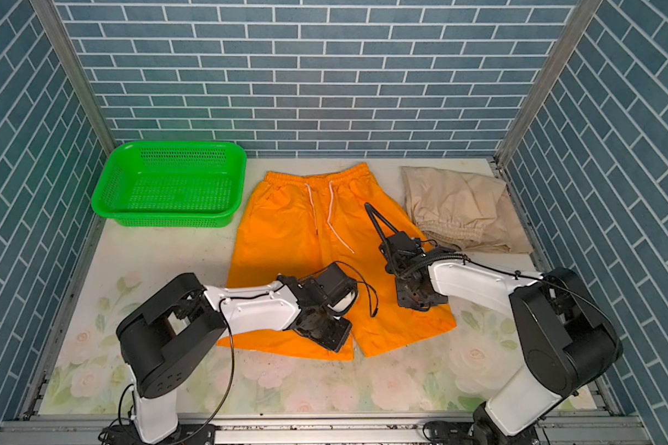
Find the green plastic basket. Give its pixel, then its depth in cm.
(150, 184), 118.2 cm
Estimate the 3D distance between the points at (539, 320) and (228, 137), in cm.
94.8
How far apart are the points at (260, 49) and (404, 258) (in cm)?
61.2
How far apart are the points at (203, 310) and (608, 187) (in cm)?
86.7
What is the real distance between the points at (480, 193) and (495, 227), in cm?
9.8
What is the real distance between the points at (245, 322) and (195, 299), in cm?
8.2
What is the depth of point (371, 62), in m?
1.028
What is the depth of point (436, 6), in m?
0.926
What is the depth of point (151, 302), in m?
0.508
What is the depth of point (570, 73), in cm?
98.8
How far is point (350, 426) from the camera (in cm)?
78.7
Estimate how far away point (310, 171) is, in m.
1.226
